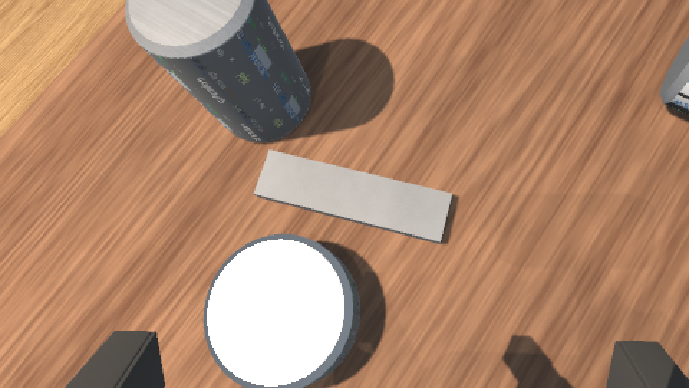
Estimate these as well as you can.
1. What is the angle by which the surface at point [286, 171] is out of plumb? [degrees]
90
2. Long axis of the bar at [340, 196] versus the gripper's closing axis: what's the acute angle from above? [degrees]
14
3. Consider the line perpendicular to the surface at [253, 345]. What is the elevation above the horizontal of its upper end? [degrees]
90
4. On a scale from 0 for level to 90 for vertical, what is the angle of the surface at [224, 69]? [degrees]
90
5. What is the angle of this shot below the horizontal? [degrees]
72
